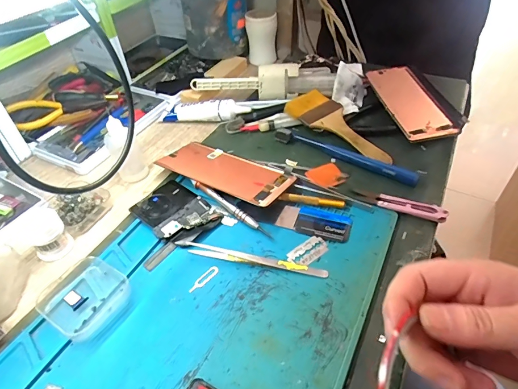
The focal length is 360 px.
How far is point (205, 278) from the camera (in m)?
0.33
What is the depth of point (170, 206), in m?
0.38
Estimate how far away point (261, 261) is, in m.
0.34
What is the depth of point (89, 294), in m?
0.30
